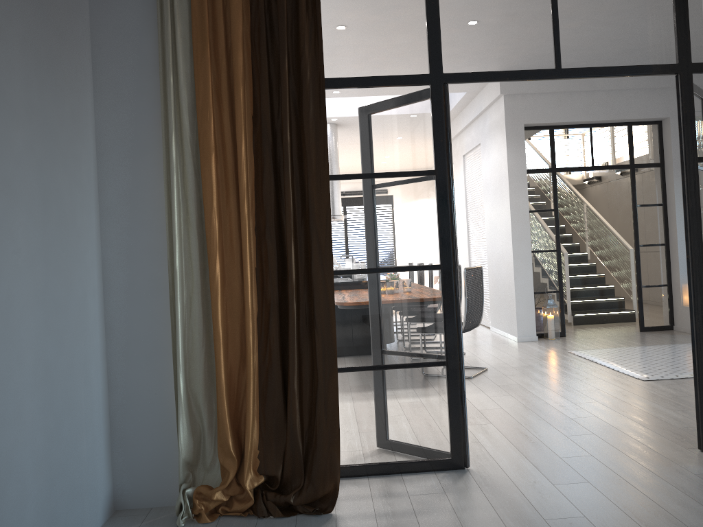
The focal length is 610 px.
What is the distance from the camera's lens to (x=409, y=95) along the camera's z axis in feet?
10.9

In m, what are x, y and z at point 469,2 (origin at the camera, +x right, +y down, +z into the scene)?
(0.65, -1.34, 3.33)

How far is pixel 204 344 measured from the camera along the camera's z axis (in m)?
2.95

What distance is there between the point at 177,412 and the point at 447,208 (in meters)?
1.73

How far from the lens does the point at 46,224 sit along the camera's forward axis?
2427 millimetres

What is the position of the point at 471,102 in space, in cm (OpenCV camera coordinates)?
(176, -213, 894)

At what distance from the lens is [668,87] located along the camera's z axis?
765cm

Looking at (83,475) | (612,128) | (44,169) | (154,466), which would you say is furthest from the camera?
(612,128)

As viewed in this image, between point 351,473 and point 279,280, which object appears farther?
point 351,473

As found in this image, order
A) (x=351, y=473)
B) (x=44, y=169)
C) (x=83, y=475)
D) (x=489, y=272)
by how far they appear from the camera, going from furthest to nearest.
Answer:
1. (x=489, y=272)
2. (x=351, y=473)
3. (x=83, y=475)
4. (x=44, y=169)

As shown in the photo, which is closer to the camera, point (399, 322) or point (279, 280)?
point (279, 280)

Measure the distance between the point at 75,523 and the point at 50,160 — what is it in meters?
1.51

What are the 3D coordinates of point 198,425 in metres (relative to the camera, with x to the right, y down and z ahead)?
(-0.74, 0.87, 2.96)

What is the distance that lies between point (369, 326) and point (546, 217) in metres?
5.15

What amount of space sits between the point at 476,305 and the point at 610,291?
4531 millimetres

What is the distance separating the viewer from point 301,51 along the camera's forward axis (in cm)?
293

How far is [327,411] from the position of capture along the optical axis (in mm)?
2823

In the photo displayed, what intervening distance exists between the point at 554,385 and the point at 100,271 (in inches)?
148

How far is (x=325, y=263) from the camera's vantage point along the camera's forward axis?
2875mm

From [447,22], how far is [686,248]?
1.82 m

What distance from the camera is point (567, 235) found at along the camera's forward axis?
35.6ft

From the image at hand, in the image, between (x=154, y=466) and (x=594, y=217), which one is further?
(x=594, y=217)

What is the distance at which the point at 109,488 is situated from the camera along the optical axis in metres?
2.95
